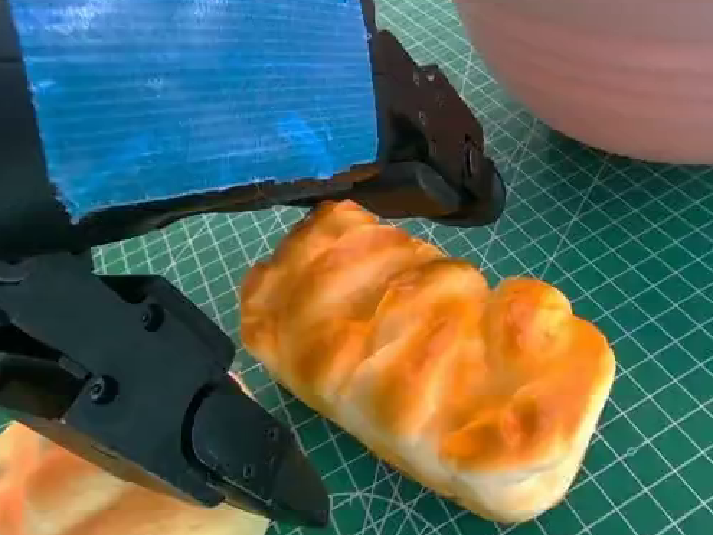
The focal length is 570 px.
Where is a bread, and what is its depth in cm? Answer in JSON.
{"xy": [476, 387], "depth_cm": 13.5}
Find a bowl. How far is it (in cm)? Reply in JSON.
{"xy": [669, 36], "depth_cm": 13.8}
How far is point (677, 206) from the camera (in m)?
0.21
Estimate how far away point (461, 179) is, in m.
0.13
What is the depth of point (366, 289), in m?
0.16
